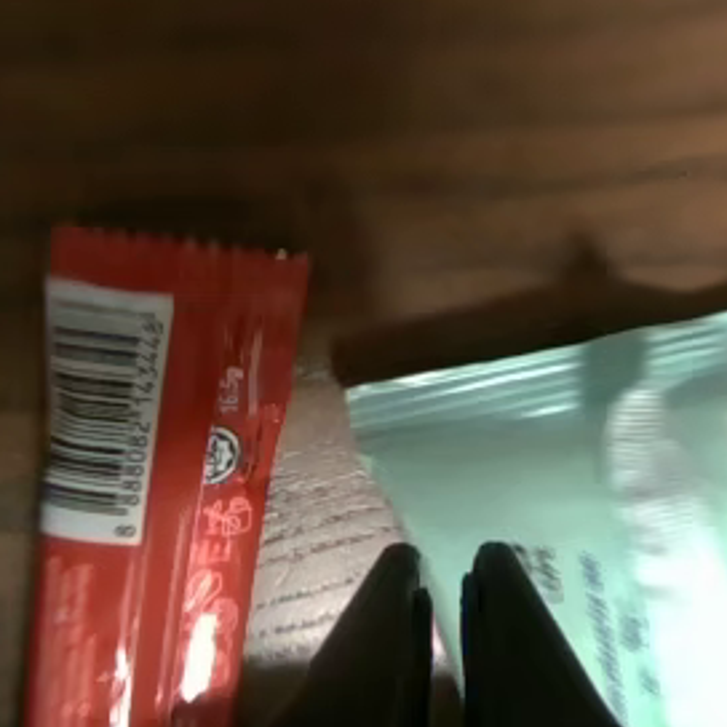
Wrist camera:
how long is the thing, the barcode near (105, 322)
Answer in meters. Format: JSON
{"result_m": 0.032}
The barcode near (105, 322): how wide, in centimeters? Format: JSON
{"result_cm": 1.3}
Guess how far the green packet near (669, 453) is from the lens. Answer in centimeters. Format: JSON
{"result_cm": 12.0}
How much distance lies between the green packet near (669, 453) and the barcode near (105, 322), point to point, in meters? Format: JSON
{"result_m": 0.077}
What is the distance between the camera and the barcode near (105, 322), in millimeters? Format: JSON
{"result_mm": 112}
